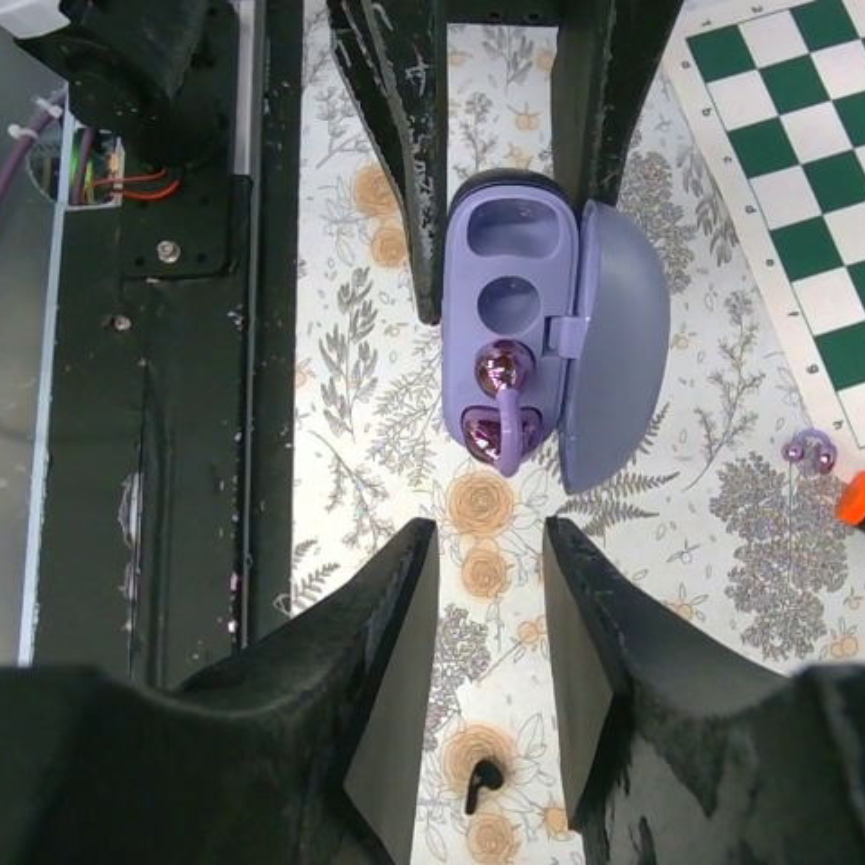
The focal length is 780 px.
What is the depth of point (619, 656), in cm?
8.2
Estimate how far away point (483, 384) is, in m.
0.169
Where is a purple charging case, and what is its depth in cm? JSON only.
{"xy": [552, 278], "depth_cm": 15.8}
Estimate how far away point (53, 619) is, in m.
0.459
